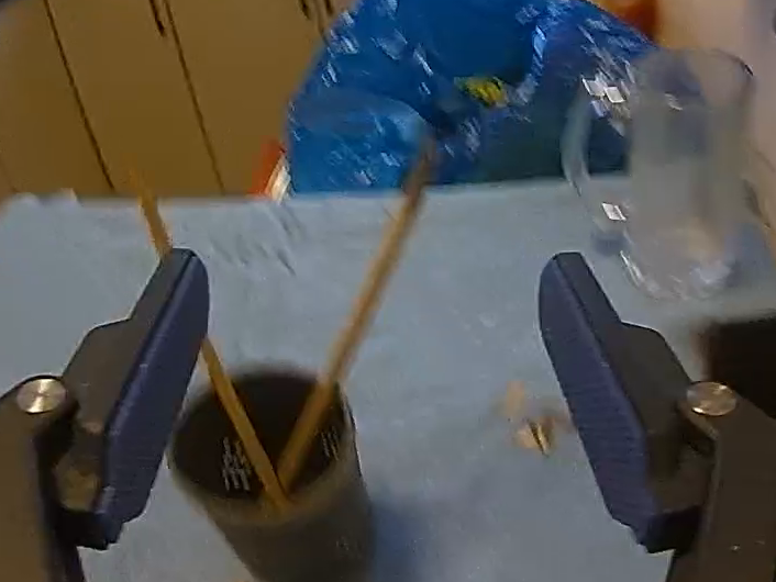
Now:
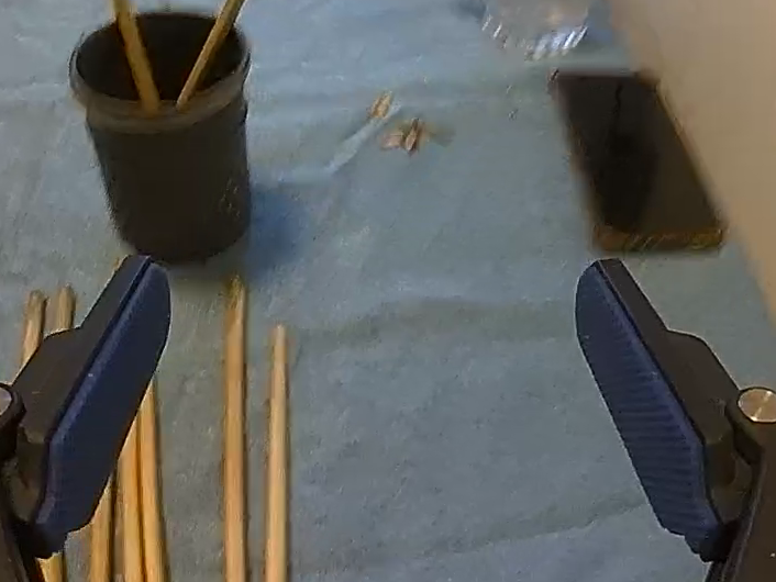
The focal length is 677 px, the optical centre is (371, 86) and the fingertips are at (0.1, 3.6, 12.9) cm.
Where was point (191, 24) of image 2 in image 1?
[292, 386]
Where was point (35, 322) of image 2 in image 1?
out of view
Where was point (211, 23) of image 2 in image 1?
[315, 381]
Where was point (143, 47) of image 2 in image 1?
[244, 411]
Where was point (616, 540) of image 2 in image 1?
out of view
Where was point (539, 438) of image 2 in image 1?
out of view
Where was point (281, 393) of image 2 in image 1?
out of view
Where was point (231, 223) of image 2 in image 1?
[350, 558]
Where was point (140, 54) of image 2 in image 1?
[241, 416]
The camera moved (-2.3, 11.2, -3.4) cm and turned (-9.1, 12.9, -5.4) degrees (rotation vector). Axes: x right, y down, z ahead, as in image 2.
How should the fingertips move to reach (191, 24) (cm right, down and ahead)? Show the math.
In image 1: (292, 386)
Lens distortion: too large to triangulate
Estimated depth ≈ 31.5 cm
Right of the camera ≈ -8.6 cm
Down from the camera ≈ -3.0 cm
Offset = (right, down, depth) - fingertips = (-8.6, -3.0, 31.5) - (0.1, 3.6, 12.9) = (-8.7, -6.6, 18.6) cm
Between the fingers? no
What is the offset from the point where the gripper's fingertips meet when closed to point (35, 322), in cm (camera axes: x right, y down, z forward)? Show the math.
In image 1: out of view, so can't triangulate
Estimated depth ≈ 27.5 cm
Right of the camera ≈ -15.7 cm
Down from the camera ≈ 11.1 cm
Offset = (right, down, depth) - fingertips = (-15.7, 11.1, 27.5) - (0.1, 3.6, 12.9) = (-15.8, 7.5, 14.6) cm
Between the fingers? no
